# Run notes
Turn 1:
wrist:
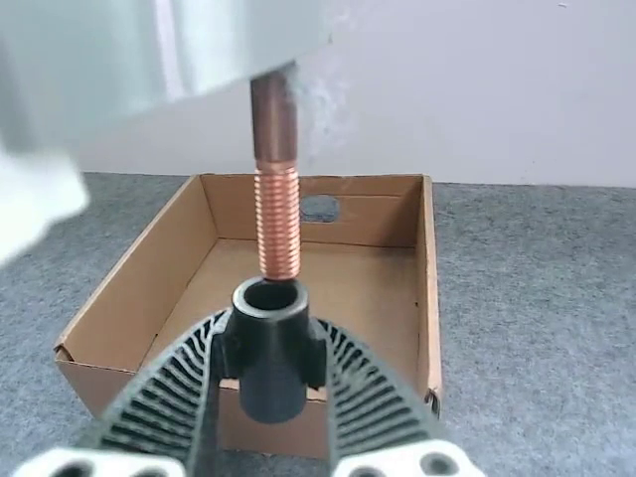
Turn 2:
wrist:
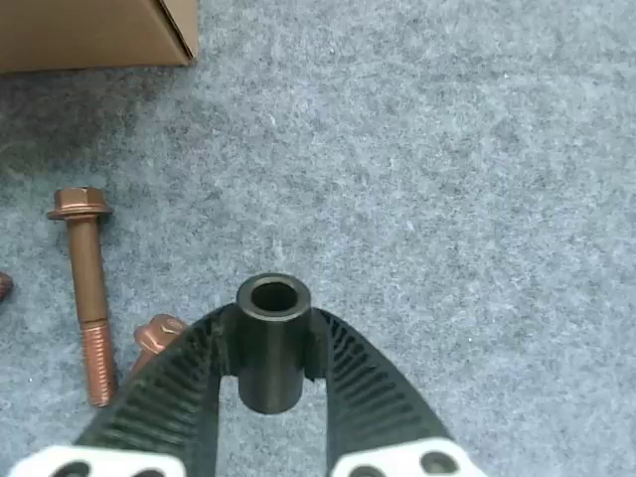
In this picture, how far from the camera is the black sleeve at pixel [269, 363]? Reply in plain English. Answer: Looking through the camera, the black sleeve at pixel [269, 363] is about 11.2 cm away.
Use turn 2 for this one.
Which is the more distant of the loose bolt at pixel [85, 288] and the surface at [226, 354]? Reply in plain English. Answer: Comparing the loose bolt at pixel [85, 288] with the surface at [226, 354], the object at greater depth is the loose bolt at pixel [85, 288].
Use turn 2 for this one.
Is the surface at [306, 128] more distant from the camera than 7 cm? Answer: Yes.
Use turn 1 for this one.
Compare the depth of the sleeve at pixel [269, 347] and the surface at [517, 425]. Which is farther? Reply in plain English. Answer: In terms of distance to the camera, between the sleeve at pixel [269, 347] and the surface at [517, 425] the larger belongs to the surface at [517, 425].
